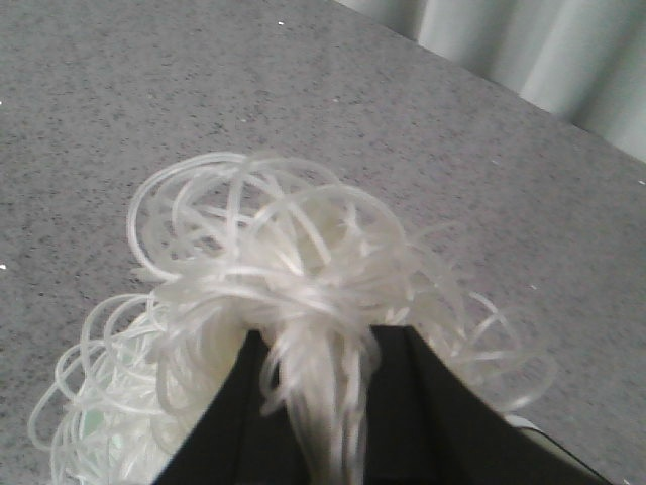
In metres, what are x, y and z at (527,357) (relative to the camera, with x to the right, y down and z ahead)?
(0.147, 0.089, 0.355)

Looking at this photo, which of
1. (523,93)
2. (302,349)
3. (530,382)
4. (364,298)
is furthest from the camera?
(523,93)

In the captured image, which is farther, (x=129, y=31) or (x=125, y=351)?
(x=129, y=31)

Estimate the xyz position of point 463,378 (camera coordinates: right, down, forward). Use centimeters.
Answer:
(9.8, 10.0, 33.9)

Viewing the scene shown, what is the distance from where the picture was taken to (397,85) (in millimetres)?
528

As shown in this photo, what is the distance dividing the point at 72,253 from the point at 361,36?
15.39 inches

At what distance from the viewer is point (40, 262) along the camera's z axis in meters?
0.38

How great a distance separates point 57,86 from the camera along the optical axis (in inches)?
19.33

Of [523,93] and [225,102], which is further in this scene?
[523,93]

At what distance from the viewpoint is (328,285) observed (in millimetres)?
119

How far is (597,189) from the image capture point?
0.46 metres

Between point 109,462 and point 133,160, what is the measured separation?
32.0 cm

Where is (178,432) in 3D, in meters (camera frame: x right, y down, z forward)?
(-0.041, 0.058, 0.145)

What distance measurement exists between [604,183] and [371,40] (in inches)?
11.37

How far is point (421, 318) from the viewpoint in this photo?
130 mm

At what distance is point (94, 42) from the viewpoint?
535mm

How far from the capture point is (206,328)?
125 mm

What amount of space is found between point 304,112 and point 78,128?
0.689ft

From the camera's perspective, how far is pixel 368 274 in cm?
12.5

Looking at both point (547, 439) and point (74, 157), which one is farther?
point (74, 157)

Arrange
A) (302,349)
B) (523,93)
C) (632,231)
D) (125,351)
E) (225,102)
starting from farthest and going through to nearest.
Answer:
(523,93), (225,102), (632,231), (125,351), (302,349)

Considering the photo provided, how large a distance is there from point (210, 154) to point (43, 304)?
182 millimetres

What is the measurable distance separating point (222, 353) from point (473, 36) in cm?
51.4
